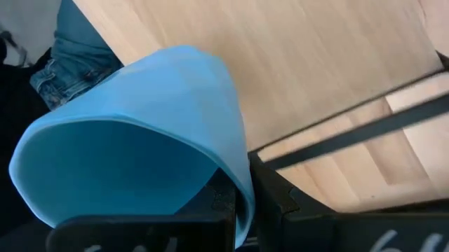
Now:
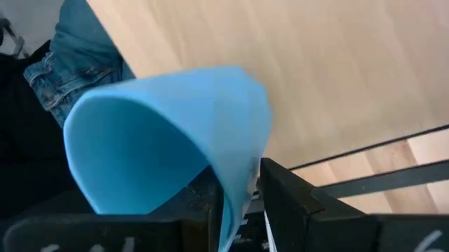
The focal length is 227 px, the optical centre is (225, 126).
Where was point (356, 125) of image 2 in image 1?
[327, 93]
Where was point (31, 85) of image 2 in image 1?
[38, 91]
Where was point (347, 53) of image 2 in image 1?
[310, 27]
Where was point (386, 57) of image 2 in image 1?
[344, 26]
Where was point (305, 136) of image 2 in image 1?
[284, 109]
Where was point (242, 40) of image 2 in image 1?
[216, 26]
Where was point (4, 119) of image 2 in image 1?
[17, 126]
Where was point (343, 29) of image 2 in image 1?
[303, 5]
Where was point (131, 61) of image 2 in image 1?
[122, 57]
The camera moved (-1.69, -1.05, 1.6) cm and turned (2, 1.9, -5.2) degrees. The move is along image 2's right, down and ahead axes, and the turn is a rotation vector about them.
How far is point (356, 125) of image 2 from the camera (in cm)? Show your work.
Same point in image 1: (327, 93)
Lens distortion: small
Corrected for the turn = (327, 93) rotated by (-2, -1.9, 5.2) degrees = (320, 110)
Shift in x = 320 - 356 = -36 px
Pixels from centre = 320 - 225 = 95 px
Depth = (focal length * move right - pixels from centre * move ahead) / shift = (227 * (-1.69) - 95 * 1.6) / (-36) = (-383.63 - 152) / (-36) = -535.63 / (-36) = 14.9 cm
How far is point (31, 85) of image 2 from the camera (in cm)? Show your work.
Same point in image 1: (38, 91)
Lens distortion: small
Corrected for the turn = (38, 91) rotated by (-2, -1.9, 5.2) degrees = (30, 81)
Shift in y = 81 - 85 = -4 px, too small to triangulate
Depth ~ 47.0 cm
